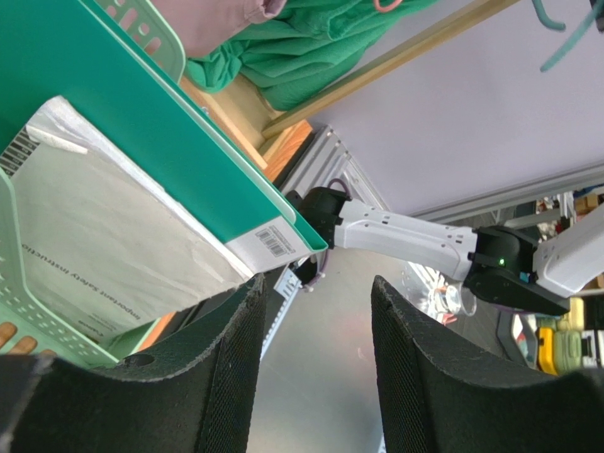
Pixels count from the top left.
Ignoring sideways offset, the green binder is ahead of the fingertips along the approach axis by 6 inches.
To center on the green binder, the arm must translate left.
